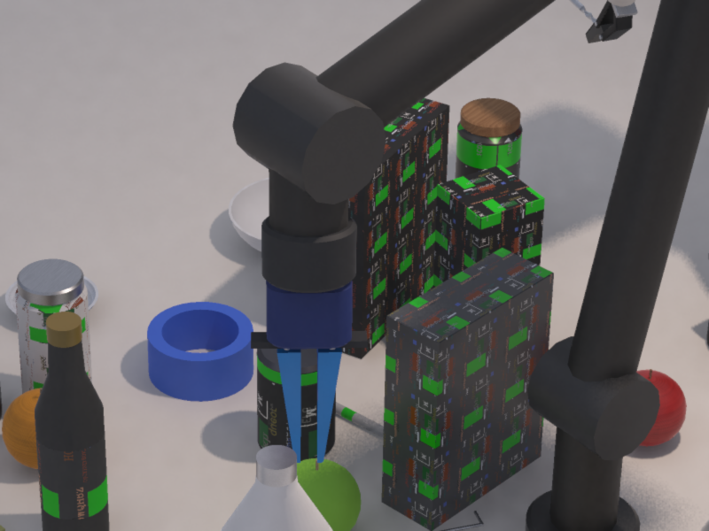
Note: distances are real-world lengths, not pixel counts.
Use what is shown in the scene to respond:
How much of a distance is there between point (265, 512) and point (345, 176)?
253 mm

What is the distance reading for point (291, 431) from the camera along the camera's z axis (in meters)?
1.846

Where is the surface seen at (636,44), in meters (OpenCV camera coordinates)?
(0.352, -0.276, 2.990)

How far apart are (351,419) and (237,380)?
122mm

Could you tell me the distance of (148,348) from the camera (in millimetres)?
2350

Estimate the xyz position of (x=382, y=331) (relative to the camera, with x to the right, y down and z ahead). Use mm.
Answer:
(28, 67, 2426)

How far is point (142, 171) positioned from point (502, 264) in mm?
666

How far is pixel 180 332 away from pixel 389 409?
1.075 ft

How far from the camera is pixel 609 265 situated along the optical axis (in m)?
1.992

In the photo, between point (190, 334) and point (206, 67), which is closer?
point (190, 334)

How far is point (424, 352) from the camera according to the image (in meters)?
2.080

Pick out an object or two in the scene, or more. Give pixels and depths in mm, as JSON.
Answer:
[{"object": "bottle", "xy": [70, 435], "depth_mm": 2067}]

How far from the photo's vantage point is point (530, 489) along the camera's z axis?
222.7 centimetres

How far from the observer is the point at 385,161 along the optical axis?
2317 millimetres

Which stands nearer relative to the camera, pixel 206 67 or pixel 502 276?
pixel 502 276

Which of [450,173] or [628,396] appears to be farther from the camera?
[450,173]

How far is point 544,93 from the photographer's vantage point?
9.446 ft

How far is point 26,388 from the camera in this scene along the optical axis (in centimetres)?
229.5
